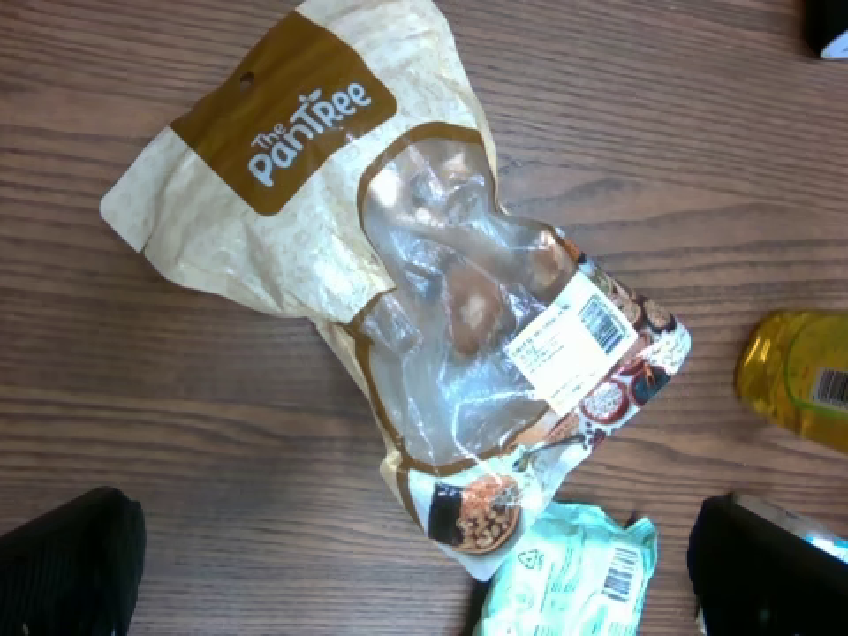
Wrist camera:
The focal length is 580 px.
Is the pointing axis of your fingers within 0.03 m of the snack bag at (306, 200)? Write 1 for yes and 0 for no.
0

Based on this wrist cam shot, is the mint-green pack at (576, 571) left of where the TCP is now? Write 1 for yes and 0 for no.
0

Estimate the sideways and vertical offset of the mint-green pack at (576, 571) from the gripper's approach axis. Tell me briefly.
Move 75 mm to the right and 145 mm down.

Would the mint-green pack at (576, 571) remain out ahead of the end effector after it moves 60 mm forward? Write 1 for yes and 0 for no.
1

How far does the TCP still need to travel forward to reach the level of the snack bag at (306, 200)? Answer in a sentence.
Along where the gripper points, the separation between its tips and the snack bag at (306, 200) is 127 mm.

